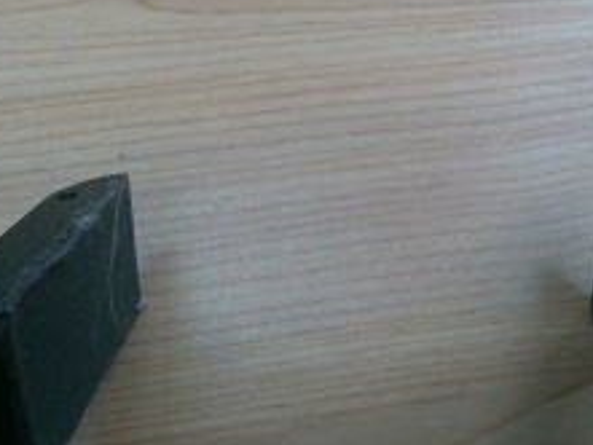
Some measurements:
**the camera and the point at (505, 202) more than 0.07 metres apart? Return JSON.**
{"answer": true}

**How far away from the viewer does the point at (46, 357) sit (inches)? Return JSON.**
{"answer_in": 2.5}

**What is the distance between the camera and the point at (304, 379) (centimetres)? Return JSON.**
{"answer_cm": 9.8}

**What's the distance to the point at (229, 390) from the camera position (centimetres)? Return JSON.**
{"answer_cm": 9.8}

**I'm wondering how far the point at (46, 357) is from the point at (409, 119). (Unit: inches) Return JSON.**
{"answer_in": 3.2}

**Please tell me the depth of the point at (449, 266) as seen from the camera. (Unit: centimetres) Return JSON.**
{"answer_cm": 10.5}

